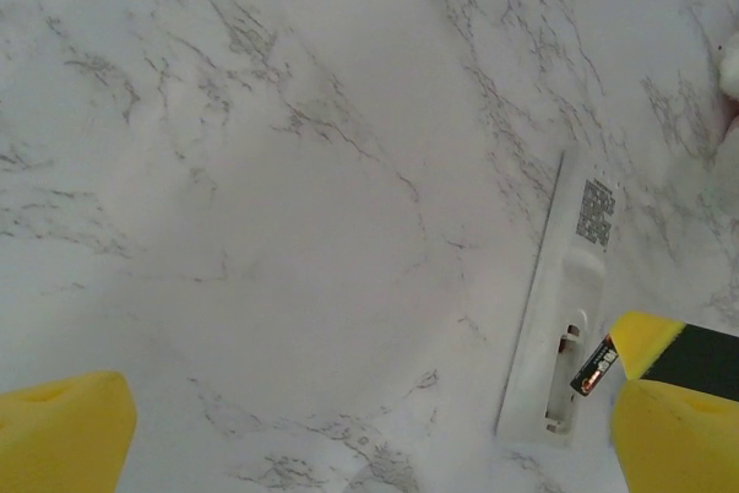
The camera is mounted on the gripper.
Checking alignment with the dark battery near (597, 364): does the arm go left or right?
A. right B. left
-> A
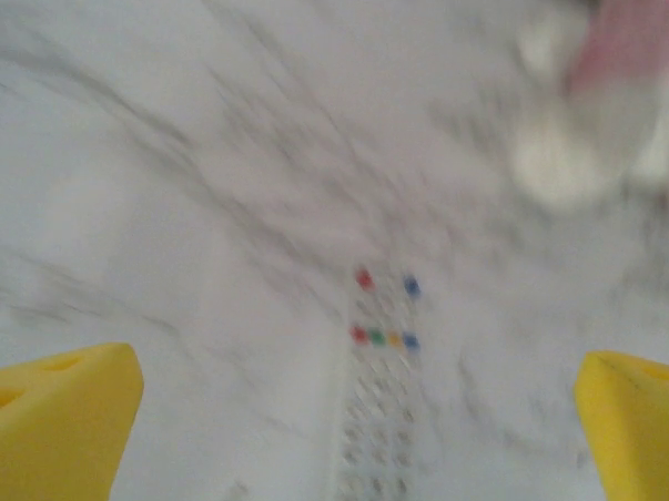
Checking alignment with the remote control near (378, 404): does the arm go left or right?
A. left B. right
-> B
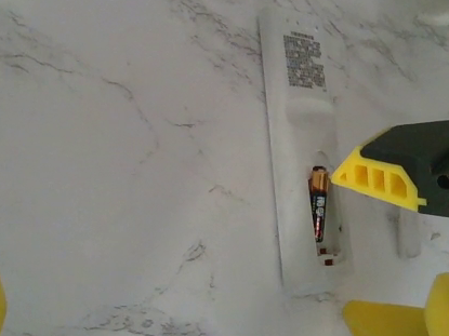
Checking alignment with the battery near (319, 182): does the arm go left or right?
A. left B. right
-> B
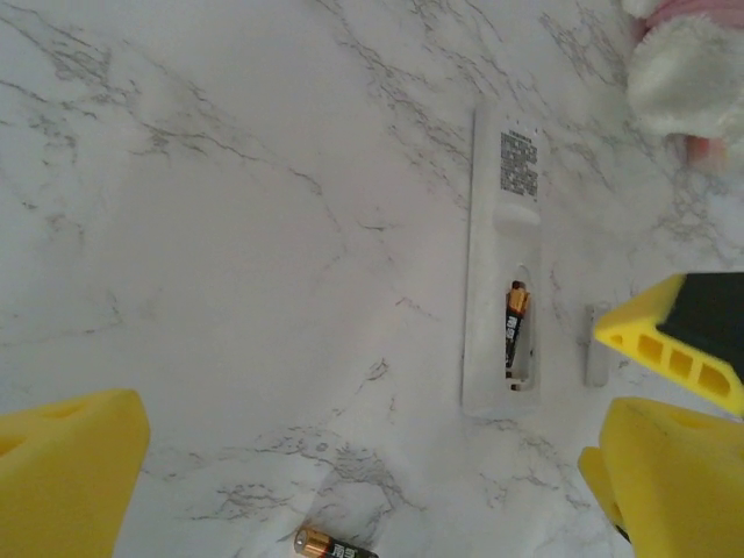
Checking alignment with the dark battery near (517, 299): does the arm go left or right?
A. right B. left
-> A
